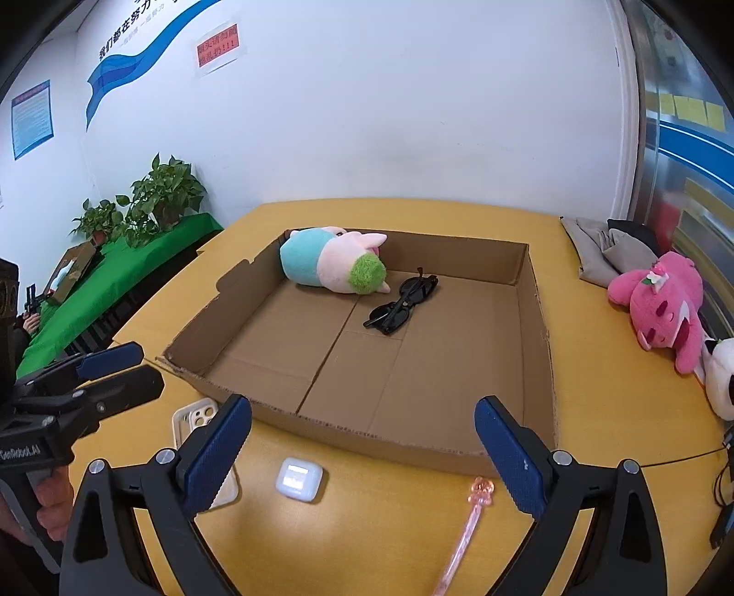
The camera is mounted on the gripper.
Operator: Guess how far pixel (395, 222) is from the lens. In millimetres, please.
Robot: 703 millimetres
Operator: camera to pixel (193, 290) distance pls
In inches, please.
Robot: 22.0 inches
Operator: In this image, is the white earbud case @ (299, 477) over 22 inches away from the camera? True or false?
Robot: false
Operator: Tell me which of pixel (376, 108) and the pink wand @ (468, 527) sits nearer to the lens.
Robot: the pink wand @ (468, 527)
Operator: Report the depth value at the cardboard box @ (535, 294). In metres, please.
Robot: 0.314 metres
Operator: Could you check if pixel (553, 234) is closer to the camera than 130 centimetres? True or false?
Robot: true
